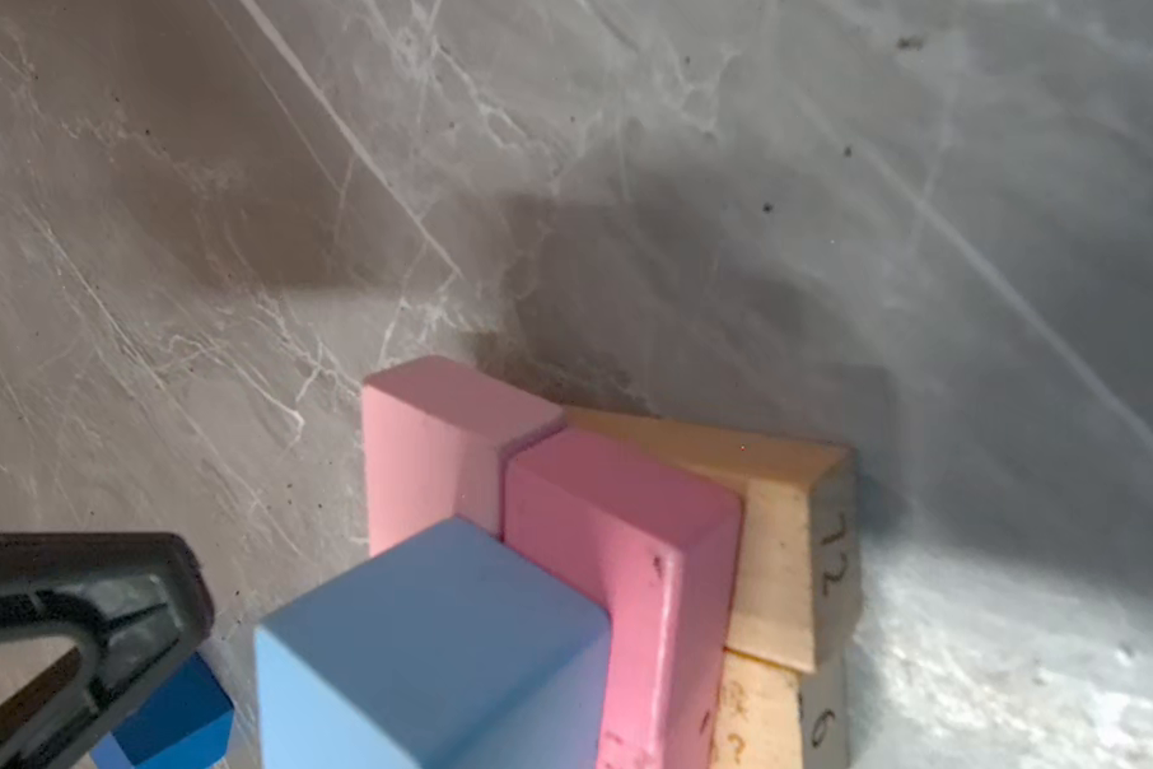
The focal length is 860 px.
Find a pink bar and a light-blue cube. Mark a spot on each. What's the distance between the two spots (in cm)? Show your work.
Pink bar: at (454, 420), depth: about 11.9 cm
Light-blue cube: at (429, 670), depth: about 9.5 cm
Gap across the image: about 2.5 cm
Depth gap = 11.9 - 9.5 = 2.4 cm
Straight-line distance = sqrt(gap across the image^2 + depth gap^2) = sqrt(2.5^2 + 2.4^2) = 3.5 cm
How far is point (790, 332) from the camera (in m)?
0.116
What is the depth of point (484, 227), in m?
0.147
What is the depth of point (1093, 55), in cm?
8.8
